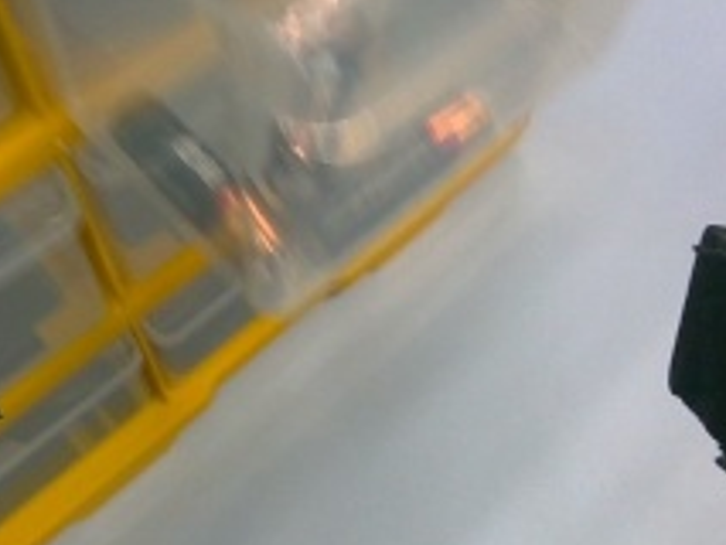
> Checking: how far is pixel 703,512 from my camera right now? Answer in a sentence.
The depth of pixel 703,512 is 354 mm.
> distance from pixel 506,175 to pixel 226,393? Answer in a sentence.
Pixel 506,175 and pixel 226,393 sit about 203 mm from each other.
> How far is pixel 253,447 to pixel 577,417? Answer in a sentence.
The distance of pixel 253,447 from pixel 577,417 is about 154 mm.
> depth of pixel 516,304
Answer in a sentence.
The z-distance from the camera to pixel 516,304 is 398 mm.
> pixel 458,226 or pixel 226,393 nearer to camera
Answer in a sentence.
Of pixel 226,393 and pixel 458,226, the one nearer the lens is pixel 226,393.
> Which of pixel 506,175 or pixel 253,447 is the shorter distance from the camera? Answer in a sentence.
Looking at pixel 506,175 and pixel 253,447, what sits nearer the lens is pixel 253,447.
